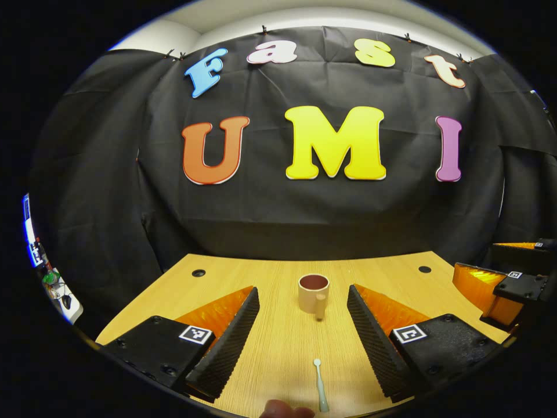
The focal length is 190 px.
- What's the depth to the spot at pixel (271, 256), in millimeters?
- ~632 mm
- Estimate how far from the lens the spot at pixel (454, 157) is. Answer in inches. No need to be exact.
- ~16 in
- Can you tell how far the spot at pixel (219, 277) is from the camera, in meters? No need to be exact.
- ~0.52 m
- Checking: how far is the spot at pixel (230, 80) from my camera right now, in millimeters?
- ~563 mm
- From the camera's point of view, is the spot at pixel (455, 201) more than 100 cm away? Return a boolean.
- False
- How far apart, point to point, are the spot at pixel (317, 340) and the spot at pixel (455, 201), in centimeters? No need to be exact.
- ~73 cm
